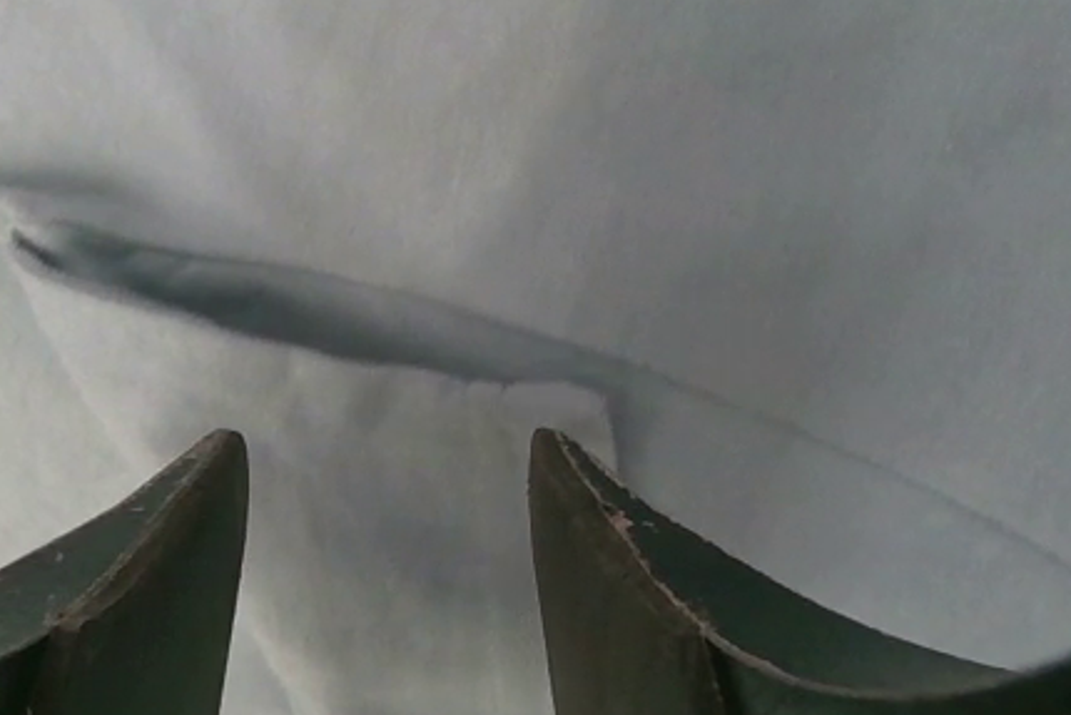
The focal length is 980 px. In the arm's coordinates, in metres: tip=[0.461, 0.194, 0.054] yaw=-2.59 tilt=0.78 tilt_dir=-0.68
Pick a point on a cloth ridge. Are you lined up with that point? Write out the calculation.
Cloth ridge: pixel (387, 409)
Spot straight below the gripper: (433, 411)
Gap right in the picture ≈ -0.009 m
Gap up in the picture ≈ -0.001 m
Picture right, in the arm's axes = (cos(yaw), sin(yaw)) = (cos(-2.59), sin(-2.59)) = (-0.852, -0.524)
Picture up, in the arm's axes = (-sin(yaw), cos(yaw)) = (0.524, -0.852)
Move = gap right × picture right + gap up × picture up = -0.009 × (-0.852, -0.524) + (-0.001) × (0.524, -0.852) = (0.007, 0.006) m
Goal = tip + move = (0.461, 0.194) + (0.007, 0.006) = (0.468, 0.200) m
Distance to move = √(0.007² + 0.006²) = 0.009 m
Lined up (within 0.02 m)? 0.009 < 0.02, so yes
